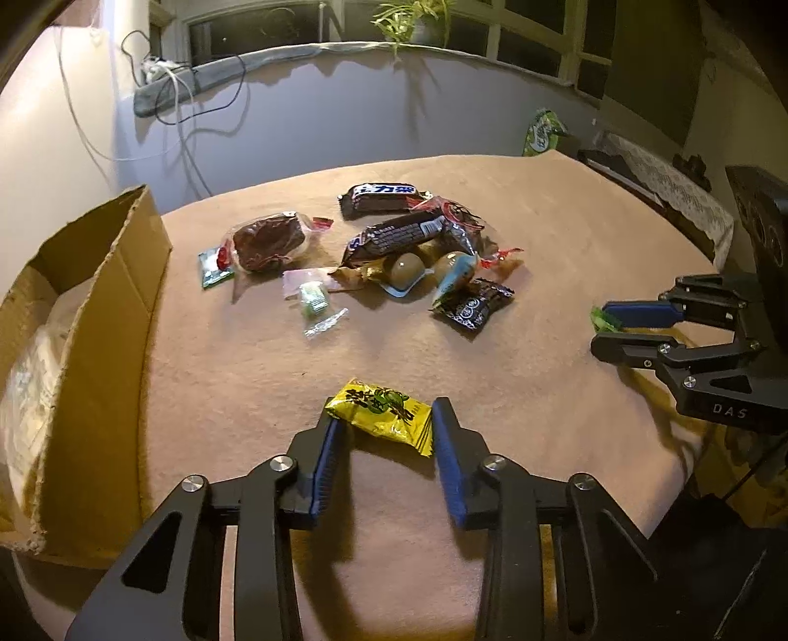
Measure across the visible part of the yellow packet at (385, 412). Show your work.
True size: about 1.9 cm
Edges: (376, 437), (395, 390)
Size in pixels = sqrt((395 - 376)^2 + (437 - 390)^2) = 51 px
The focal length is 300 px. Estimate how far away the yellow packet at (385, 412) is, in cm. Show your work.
Depth = focal length * true size / size in pixels = 300 * 1.9 / 51 = 11.2 cm
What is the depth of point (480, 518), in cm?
6.3
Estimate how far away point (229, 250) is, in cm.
16.6
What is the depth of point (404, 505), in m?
0.100
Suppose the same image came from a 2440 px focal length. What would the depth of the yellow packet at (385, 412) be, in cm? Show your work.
Depth = focal length * true size / size in pixels = 2440 * 1.9 / 51 = 90.9 cm
